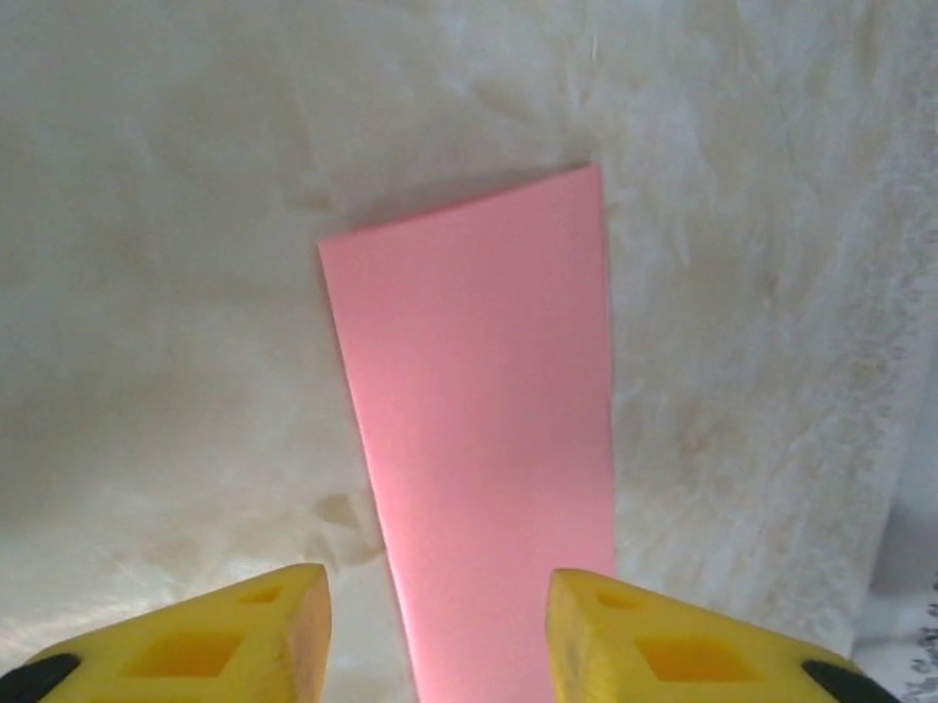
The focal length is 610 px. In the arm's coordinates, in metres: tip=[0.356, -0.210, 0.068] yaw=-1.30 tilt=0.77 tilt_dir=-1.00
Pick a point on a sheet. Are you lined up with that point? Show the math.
Sheet: at (485, 447)
Going straight down, the gripper lands at: (275, 488)
Error right in the picture ≈ 0.064 m
Error up in the picture ≈ -0.006 m (as if seen from straight overhead; perspective puts the point's pixel above the landing spot)
Picture right, in the arm's axes = (cos(yaw), sin(yaw)) = (cos(-1.30), sin(-1.30)) = (0.267, -0.964)
Picture up, in the arm's axes = (-sin(yaw), cos(yaw)) = (0.964, 0.267)
Move = error right × picture right + error up × picture up = 0.064 × (0.267, -0.964) + (-0.006) × (0.964, 0.267) = (0.011, -0.063) m
Target = tip + move = (0.356, -0.210) + (0.011, -0.063) = (0.367, -0.273) m
Length of the move = √(0.011² + (-0.063)²) = 0.064 m
Lined up (within 0.02 m)? 0.064 ≥ 0.02, so no
